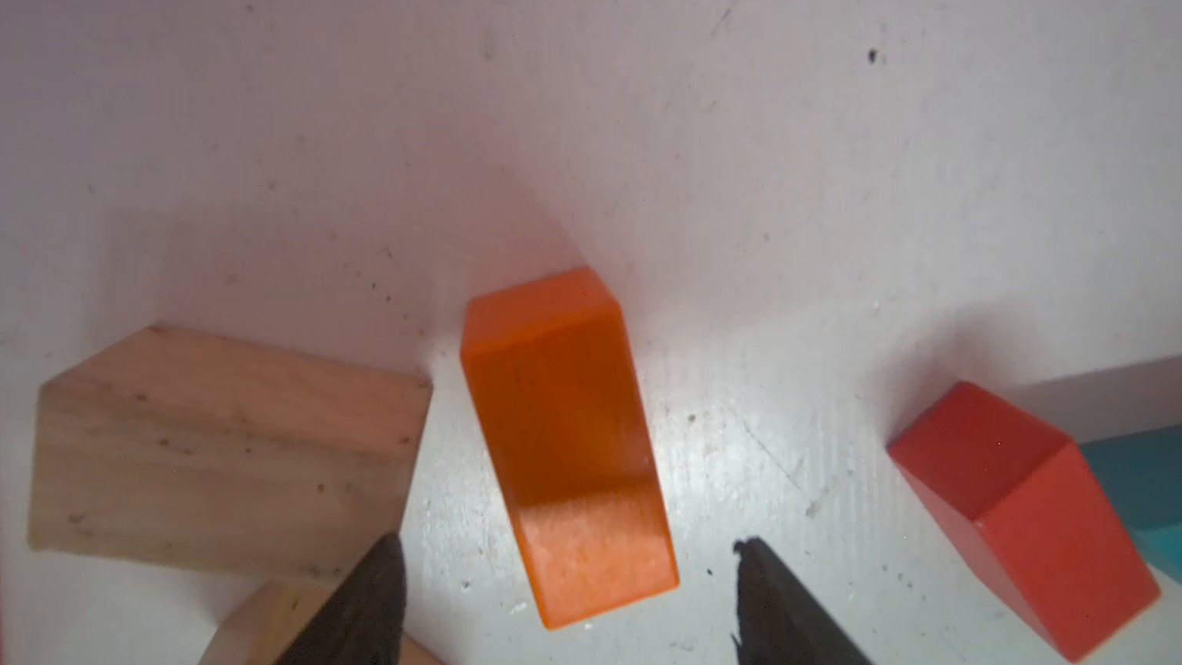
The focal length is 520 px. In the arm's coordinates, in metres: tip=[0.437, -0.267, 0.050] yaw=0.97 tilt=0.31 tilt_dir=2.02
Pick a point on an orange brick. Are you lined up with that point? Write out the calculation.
Orange brick: at (568, 452)
Where the gripper would land: (559, 540)
Error right in the picture ≈ 0.002 m
Error up in the picture ≈ 0.018 m
Picture right, in the arm's axes = (cos(yaw), sin(yaw)) = (cos(0.97), sin(0.97)) = (0.565, 0.825)
Picture up, in the arm's axes = (-sin(yaw), cos(yaw)) = (-0.825, 0.565)
Move = error right * picture right + error up * picture up = 0.002 * (0.565, 0.825) + 0.018 * (-0.825, 0.565) = (-0.014, 0.012) m
Target = tip + move = (0.437, -0.267) + (-0.014, 0.012) = (0.423, -0.255) m
Distance to move = sqrt((-0.014)^2 + 0.012^2) = 0.018 m
Lined up (within 0.02 m)? 0.018 < 0.02, so yes
